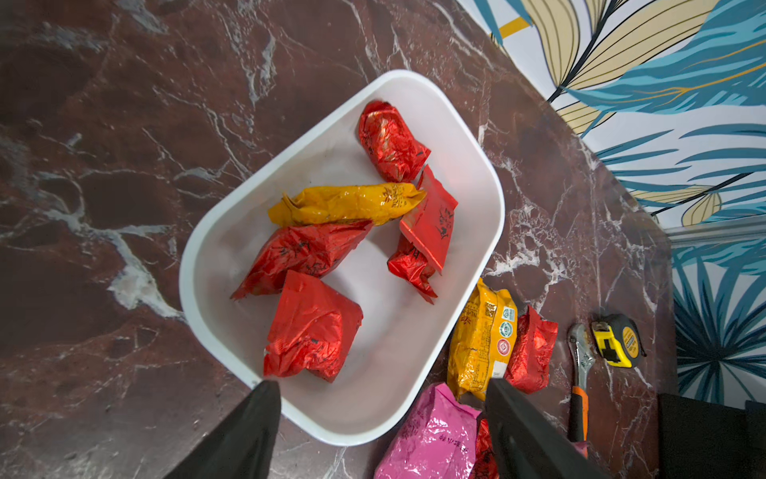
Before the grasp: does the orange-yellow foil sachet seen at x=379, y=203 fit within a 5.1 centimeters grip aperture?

yes

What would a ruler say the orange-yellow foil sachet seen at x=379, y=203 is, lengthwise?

11.5 centimeters

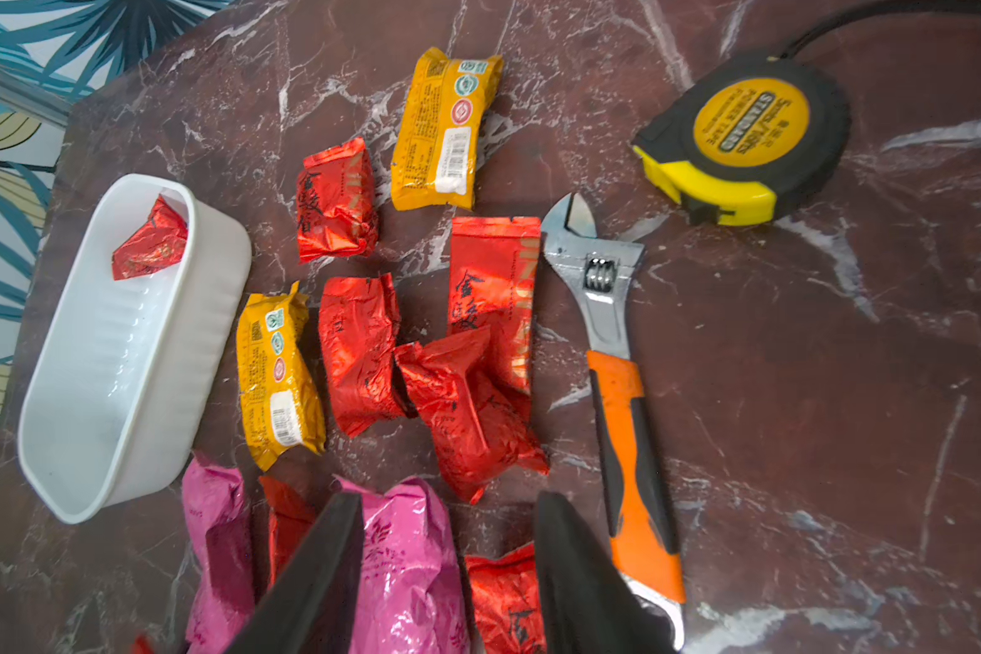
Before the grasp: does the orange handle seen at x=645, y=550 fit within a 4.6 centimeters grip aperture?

yes

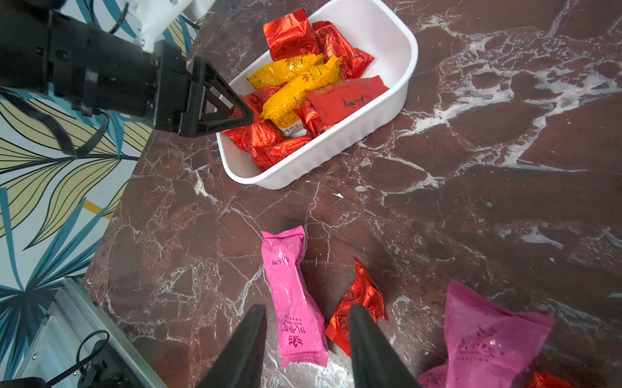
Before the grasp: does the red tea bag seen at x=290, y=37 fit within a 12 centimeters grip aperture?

yes

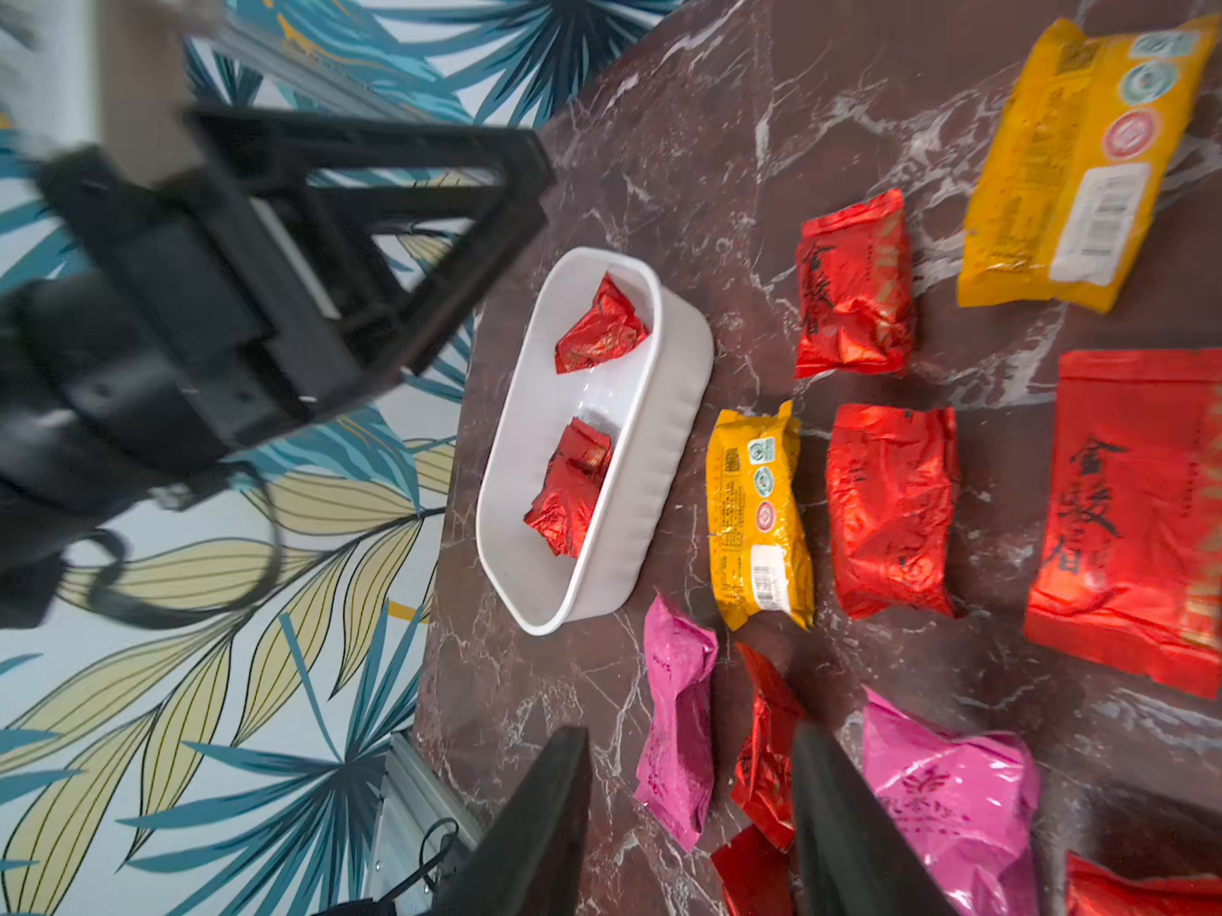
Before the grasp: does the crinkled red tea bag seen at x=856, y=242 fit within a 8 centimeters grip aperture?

yes

